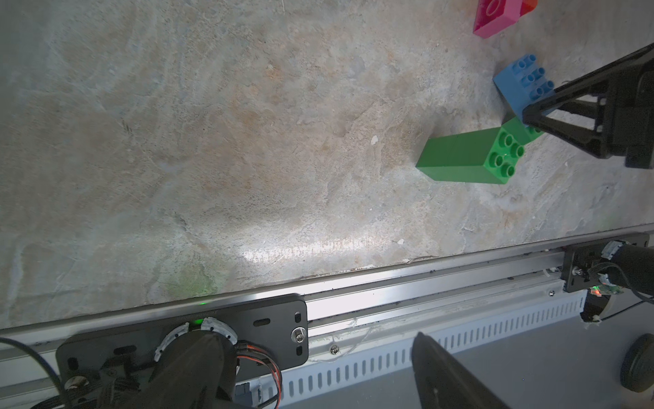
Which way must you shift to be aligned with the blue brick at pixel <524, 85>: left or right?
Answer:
right
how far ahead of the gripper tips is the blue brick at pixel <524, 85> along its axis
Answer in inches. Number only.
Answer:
8.4
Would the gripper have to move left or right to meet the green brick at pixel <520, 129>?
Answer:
right
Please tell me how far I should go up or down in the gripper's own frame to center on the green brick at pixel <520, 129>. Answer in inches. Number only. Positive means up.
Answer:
2.1
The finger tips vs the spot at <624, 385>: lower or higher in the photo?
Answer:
higher
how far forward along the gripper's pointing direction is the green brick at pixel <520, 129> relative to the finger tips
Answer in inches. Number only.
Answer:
8.3
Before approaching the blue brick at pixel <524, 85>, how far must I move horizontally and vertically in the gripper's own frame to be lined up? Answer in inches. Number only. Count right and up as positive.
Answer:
(8.7, 3.7)
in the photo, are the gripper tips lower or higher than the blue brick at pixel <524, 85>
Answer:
lower
